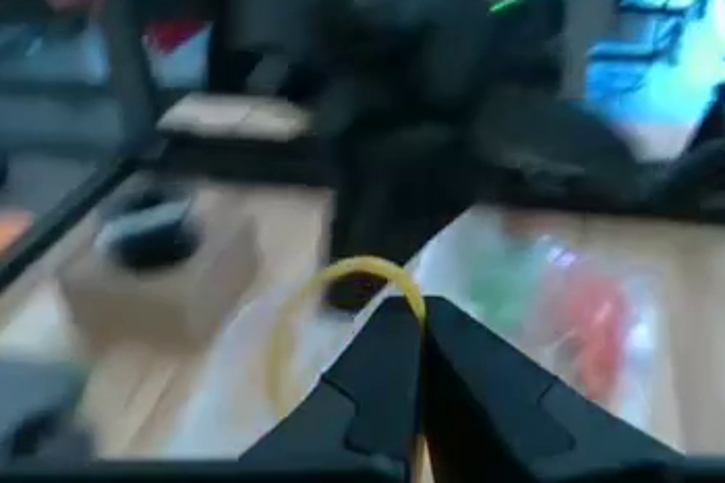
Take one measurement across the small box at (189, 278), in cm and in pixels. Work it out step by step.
Actual size ≈ 13.8 cm
Edges: (74, 321), (257, 254)
Size in pixels = √((257 - 74)² + (321 - 254)²) = 195 px
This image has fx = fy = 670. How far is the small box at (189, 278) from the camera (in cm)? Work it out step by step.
Distance = focal length · actual size / size in pixels = 670 · 13.8 / 195 = 47.4 cm
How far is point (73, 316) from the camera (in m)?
0.48
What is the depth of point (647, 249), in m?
0.51
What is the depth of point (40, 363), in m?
0.43
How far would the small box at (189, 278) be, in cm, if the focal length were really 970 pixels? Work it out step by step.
Distance = focal length · actual size / size in pixels = 970 · 13.8 / 195 = 68.6 cm
